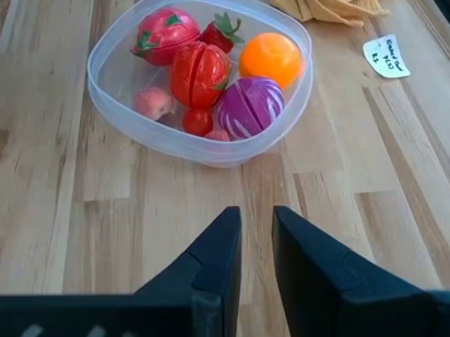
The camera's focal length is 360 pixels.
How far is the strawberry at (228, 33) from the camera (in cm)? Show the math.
Physical span ≈ 3.4 cm
Edge pixels: (209, 24), (243, 41)
Span in pixels = √((243 − 209)² + (41 − 24)²) = 38 px
Depth = focal length × physical span ÷ span in pixels = 360 × 3.4 ÷ 38 = 32.2 cm
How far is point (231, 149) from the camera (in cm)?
27.6
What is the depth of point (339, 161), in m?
0.308
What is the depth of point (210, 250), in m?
0.075
